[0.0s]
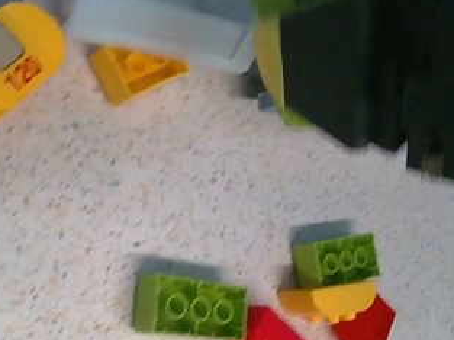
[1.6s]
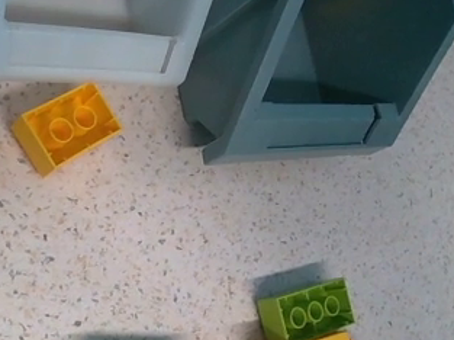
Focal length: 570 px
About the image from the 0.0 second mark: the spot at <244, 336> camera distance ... 32.2 cm
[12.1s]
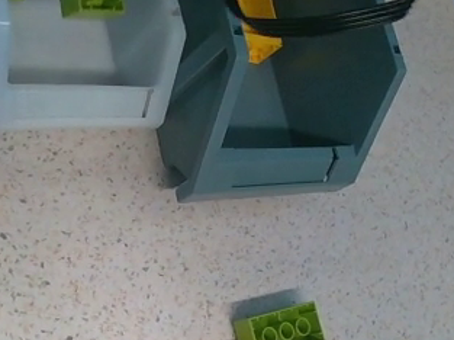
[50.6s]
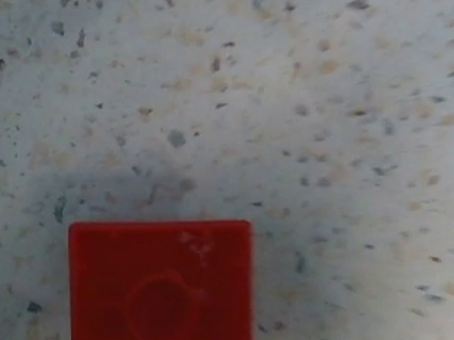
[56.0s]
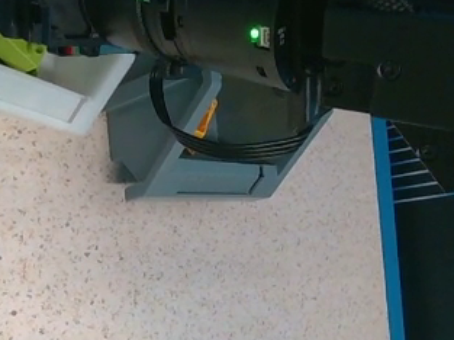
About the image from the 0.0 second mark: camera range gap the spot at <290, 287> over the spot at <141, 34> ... 8.1 cm
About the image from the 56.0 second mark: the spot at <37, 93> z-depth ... 32.9 cm
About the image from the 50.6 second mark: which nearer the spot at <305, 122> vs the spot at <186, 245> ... The spot at <186, 245>
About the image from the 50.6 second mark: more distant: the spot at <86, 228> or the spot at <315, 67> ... The spot at <315, 67>
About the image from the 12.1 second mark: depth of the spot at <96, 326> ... 34.3 cm
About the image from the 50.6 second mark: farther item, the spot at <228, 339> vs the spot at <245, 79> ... The spot at <245, 79>
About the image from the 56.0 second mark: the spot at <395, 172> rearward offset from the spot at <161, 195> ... 44.3 cm
